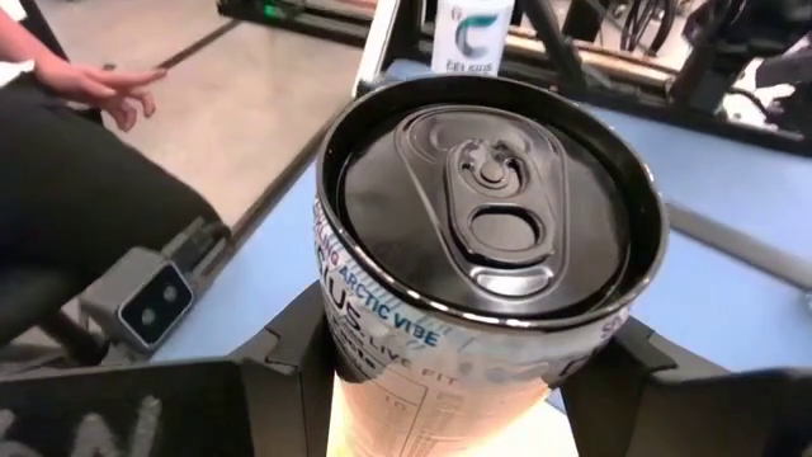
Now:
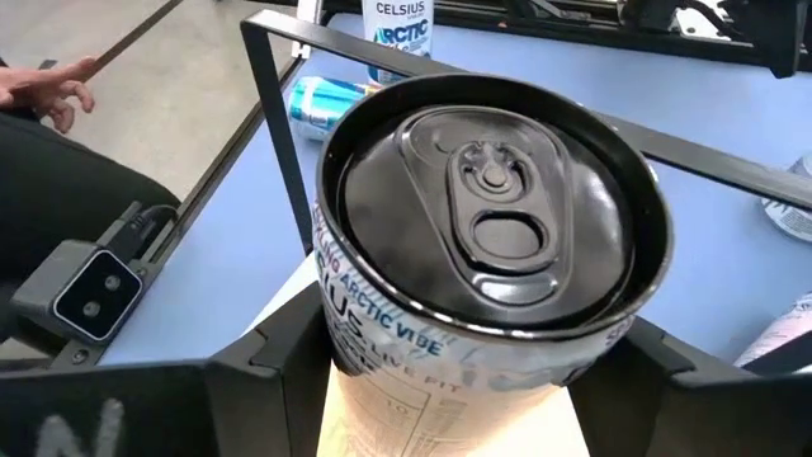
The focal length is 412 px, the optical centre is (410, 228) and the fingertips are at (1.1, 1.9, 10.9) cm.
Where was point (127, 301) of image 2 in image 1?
[178, 312]
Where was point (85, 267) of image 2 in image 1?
[153, 275]
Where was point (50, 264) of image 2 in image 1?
[121, 269]
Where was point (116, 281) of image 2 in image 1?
[173, 292]
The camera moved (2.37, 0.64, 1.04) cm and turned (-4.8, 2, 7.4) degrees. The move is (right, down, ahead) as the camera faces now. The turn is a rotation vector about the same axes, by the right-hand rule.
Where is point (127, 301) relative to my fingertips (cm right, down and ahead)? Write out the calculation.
Match in image 1: (178, 312)
Lens distortion: small
Without the rotation = (178, 312) rotated by (4.8, -2, -7.4) degrees = (173, 308)
Parallax in x = 173 − 127 = 46 px
Pixels from centre = 173 − 410 = -237 px
Depth = (focal length × move right − pixels from centre × move ahead) / parallax = (412 × 2.37 − (-237) × 1.04) / 46 = (976.44 − (-246.48)) / 46 = 1222.92 / 46 = 26.6 cm
Right of the camera ≈ -18.6 cm
Down from the camera ≈ 4.8 cm
From the fingertips = (right, down, depth) − fingertips = (-18.6, 4.8, 26.6) − (1.1, 1.9, 10.9) = (-19.7, 2.9, 15.7) cm
Would the fingertips close on that exact spot? no
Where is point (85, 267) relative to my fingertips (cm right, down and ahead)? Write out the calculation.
Match in image 1: (153, 275)
Lens distortion: small
Without the rotation = (153, 275) rotated by (4.8, -2, -7.4) degrees = (141, 275)
Parallax in x = 141 − 85 = 56 px
Pixels from centre = 141 − 410 = -269 px
Depth = (focal length × move right − pixels from centre × move ahead) / parallax = (412 × 2.37 − (-269) × 1.04) / 56 = (976.44 − (-279.76)) / 56 = 1256.2 / 56 = 22.4 cm
Right of the camera ≈ -17.9 cm
Down from the camera ≈ 2.1 cm
From the fingertips = (right, down, depth) − fingertips = (-17.9, 2.1, 22.4) − (1.1, 1.9, 10.9) = (-19.0, 0.2, 11.5) cm
Would the fingertips close on that exact spot? no
